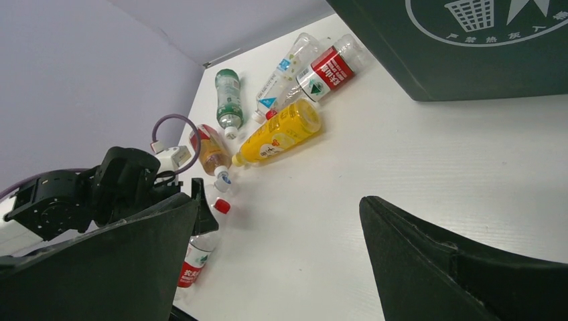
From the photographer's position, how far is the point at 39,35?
708mm

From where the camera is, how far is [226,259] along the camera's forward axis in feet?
1.93

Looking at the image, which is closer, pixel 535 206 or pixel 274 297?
pixel 535 206

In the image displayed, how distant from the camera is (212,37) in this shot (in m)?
0.90

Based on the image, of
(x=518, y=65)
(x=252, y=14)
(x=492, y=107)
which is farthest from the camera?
(x=252, y=14)

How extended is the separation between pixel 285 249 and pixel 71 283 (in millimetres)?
462

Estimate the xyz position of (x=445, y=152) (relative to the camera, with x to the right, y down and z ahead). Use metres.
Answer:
(0.221, -0.009, 0.388)

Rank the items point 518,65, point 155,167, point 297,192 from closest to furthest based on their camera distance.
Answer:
point 518,65 → point 155,167 → point 297,192

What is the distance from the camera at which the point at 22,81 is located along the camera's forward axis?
67.8 cm

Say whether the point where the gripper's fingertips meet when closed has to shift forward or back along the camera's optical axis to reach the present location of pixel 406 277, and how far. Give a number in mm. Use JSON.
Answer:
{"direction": "back", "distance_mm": 56}

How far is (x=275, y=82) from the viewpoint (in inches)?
23.67

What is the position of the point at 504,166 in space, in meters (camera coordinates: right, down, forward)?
(0.264, 0.008, 0.338)

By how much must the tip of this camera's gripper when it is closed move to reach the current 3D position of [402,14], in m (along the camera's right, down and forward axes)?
(0.114, -0.152, 0.116)

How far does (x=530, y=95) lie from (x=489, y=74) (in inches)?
2.91

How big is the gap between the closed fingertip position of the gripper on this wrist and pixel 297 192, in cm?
38.5

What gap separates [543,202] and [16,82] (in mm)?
999

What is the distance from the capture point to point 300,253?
18.82 inches

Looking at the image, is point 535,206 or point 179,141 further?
point 179,141

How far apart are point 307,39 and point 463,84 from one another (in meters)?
0.33

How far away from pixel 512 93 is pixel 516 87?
14 mm

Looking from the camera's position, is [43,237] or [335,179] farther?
[335,179]

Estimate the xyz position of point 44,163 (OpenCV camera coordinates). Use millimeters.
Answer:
(-581, 11, 699)

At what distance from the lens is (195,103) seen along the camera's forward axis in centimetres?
95.3

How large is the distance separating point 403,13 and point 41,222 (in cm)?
47.9

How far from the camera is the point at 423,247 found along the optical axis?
0.08 m

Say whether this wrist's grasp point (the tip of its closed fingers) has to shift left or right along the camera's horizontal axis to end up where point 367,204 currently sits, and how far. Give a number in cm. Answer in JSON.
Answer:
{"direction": "right", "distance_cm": 4.3}

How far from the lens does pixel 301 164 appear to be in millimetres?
551
